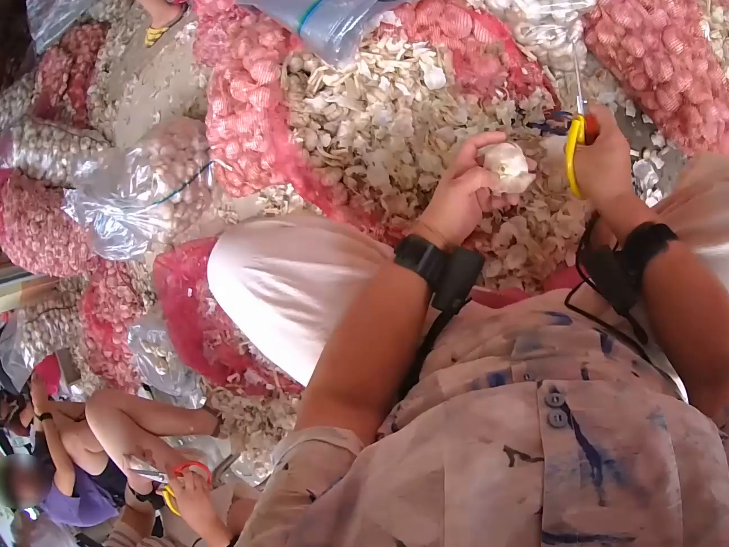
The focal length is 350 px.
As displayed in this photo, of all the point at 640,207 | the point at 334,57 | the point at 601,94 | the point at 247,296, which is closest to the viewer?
the point at 640,207

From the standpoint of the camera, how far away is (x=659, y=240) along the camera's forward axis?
0.240 meters

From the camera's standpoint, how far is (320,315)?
38.8cm

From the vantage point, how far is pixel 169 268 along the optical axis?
105.2 centimetres

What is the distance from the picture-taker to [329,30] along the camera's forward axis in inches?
17.25

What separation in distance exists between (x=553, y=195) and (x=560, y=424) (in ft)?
1.682

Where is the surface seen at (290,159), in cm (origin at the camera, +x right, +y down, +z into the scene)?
(-15.1, -21.5, 63.6)

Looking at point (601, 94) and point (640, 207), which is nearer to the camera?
point (640, 207)

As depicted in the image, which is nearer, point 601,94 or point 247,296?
point 247,296

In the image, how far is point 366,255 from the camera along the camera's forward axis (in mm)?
453

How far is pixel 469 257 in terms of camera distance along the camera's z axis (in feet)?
1.130

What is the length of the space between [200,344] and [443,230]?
2.967 ft

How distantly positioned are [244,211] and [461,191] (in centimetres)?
73.2

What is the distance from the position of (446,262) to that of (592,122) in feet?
0.829

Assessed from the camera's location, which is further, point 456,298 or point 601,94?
point 601,94

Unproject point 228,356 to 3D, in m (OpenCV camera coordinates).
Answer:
(-0.394, 0.226, 0.912)

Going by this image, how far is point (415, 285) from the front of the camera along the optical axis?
35.9cm

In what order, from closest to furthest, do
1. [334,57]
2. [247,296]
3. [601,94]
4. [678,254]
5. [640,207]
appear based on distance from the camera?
[678,254] → [640,207] → [247,296] → [334,57] → [601,94]

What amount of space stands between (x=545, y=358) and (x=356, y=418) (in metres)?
0.177

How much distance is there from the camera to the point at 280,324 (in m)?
0.382

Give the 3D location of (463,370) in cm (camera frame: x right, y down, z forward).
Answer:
(8.2, 8.4, 28.0)

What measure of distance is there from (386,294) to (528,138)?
422 millimetres

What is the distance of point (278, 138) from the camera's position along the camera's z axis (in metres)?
0.617
